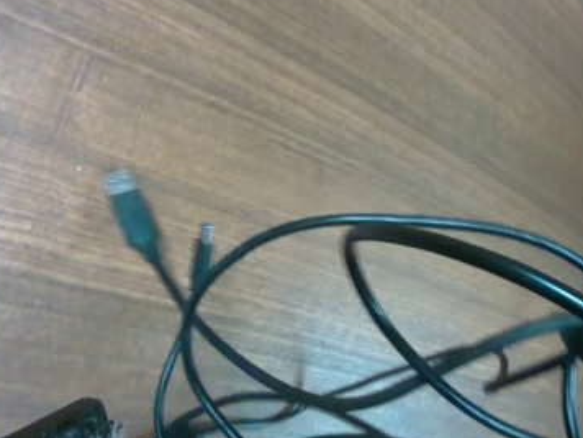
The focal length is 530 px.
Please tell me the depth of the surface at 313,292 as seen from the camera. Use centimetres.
31

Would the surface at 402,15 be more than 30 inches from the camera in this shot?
no

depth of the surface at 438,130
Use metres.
0.37

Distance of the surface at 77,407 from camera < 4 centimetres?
no

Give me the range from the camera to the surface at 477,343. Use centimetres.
35

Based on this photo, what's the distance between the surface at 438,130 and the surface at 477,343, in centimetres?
15

